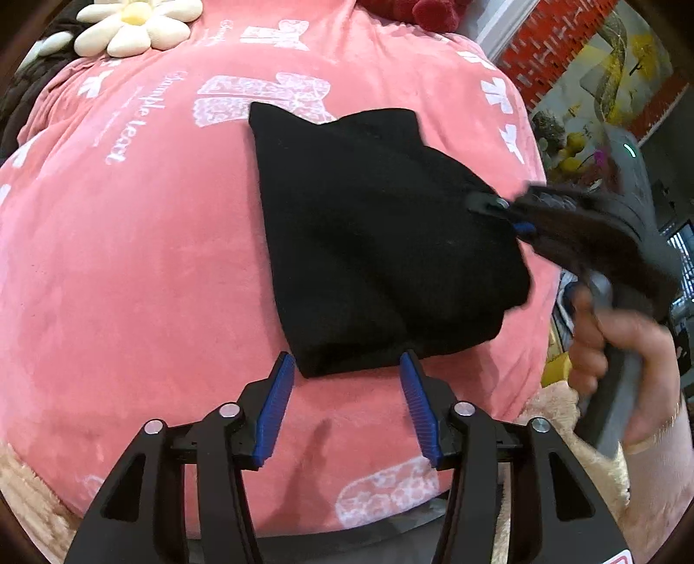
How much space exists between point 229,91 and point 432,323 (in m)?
0.40

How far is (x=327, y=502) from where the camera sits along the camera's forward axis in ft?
0.51

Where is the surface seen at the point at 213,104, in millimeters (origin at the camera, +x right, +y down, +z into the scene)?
(-174, -238, 250)

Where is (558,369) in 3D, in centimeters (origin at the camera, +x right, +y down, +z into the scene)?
(63.6, 24.2, 60.3)

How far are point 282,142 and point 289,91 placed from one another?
0.616ft

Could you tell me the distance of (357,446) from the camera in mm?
180

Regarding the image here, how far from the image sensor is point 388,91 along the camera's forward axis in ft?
1.69

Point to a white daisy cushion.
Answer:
(134, 26)

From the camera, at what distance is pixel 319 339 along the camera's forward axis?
0.580ft

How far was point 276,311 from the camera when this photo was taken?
188 mm

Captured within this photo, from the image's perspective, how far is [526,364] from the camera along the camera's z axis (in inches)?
11.78

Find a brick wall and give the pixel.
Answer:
(559,39)

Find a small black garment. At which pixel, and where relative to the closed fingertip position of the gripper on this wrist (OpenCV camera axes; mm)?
(372, 242), offset (18, -69, 62)

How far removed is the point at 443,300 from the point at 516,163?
0.54m

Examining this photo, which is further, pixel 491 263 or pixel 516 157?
pixel 516 157

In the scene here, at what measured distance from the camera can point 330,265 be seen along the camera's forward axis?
0.20 meters

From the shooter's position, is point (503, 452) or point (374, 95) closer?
point (503, 452)

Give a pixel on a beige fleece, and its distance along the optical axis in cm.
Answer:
(559, 403), 23.2 cm

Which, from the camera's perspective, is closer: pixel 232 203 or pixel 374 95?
pixel 232 203

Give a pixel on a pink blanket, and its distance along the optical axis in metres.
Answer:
(129, 269), 0.152 metres

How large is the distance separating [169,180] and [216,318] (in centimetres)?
14.0

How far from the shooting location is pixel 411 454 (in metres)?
0.19
